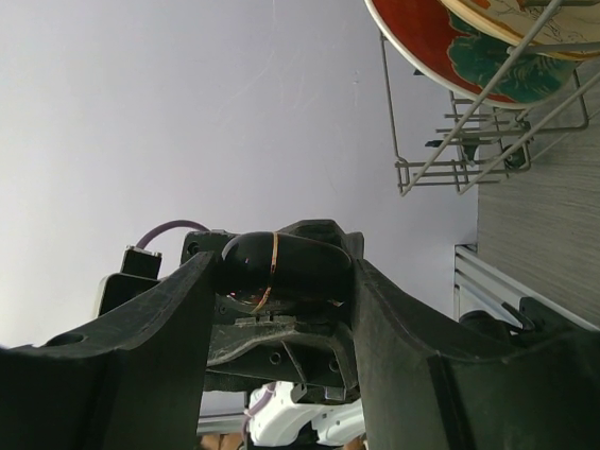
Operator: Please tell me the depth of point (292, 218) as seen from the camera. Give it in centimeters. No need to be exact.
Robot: Looks like 71 centimetres.
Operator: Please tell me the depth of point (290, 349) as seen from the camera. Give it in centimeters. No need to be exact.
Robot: Looks like 19 centimetres.
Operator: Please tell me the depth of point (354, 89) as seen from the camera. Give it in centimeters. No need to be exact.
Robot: Looks like 67 centimetres.
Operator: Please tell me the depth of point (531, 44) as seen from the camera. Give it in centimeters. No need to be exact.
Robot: Looks like 25 centimetres.
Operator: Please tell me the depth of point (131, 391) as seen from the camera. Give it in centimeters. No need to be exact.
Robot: Looks like 7 centimetres.
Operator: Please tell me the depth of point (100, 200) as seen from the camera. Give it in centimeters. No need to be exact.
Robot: Looks like 68 centimetres.
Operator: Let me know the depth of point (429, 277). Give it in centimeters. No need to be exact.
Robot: Depth: 74 centimetres.
